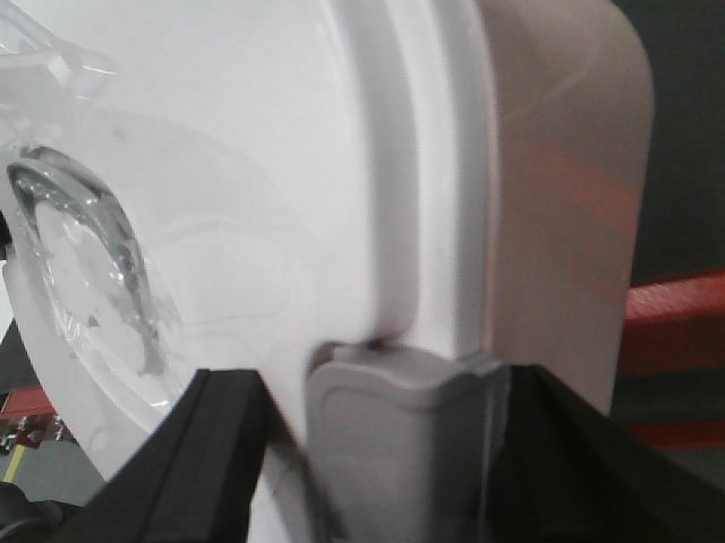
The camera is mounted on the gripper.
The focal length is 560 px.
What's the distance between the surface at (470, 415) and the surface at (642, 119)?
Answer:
About 72 millimeters.
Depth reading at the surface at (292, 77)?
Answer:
Estimated at 84 millimeters.
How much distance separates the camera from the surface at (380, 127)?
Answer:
Estimated at 78 millimeters.
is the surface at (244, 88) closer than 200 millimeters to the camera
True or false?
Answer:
True.
